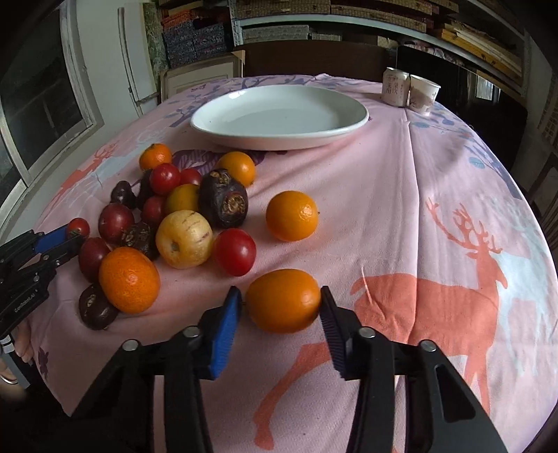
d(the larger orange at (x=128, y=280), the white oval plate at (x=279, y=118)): 29.4cm
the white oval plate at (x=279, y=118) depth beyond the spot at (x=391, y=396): 25.0cm
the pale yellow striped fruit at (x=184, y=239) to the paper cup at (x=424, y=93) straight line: 51.3cm
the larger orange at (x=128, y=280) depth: 10.4cm
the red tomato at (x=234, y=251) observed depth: 12.9cm
